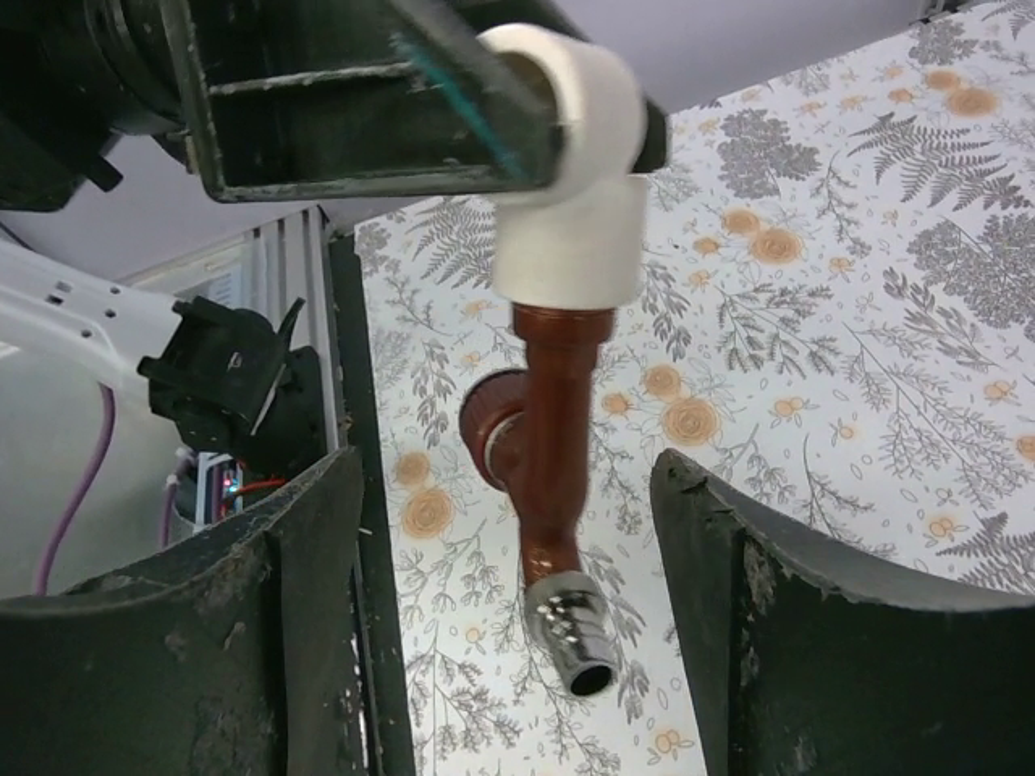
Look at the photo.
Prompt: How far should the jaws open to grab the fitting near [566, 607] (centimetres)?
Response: My estimate is 1.9 cm.

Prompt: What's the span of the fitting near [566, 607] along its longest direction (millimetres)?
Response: I'd put the fitting near [566, 607] at 31 mm.

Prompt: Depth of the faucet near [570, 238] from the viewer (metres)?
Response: Close to 0.139 m.

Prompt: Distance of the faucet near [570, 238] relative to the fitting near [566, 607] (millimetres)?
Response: Looks like 96 mm.

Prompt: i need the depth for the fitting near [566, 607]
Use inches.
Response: About 6.6 in from the camera.

